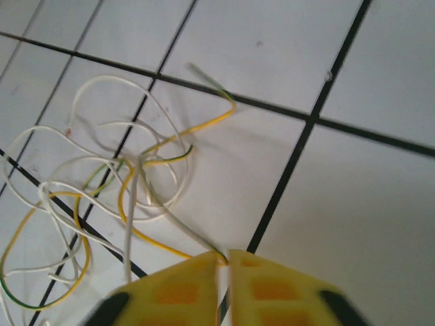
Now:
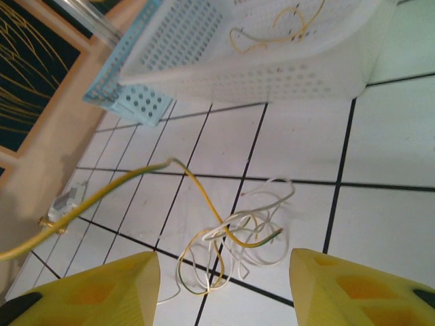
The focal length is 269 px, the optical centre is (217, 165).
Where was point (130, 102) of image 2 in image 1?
out of view
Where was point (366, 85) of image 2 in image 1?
out of view
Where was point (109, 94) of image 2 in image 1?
out of view
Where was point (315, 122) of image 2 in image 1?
out of view
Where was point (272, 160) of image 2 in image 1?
[410, 90]
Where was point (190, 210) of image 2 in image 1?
[165, 162]
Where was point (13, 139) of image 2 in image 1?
out of view
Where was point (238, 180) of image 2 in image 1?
[298, 123]
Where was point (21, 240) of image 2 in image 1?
out of view
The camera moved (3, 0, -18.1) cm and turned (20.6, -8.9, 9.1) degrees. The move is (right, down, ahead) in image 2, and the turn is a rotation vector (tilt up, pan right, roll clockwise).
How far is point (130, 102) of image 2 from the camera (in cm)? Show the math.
In image 1: out of view, so can't triangulate
Estimated depth ≈ 43.0 cm
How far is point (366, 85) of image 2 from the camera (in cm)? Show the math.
In image 1: out of view, so can't triangulate
Estimated depth ≈ 24.6 cm
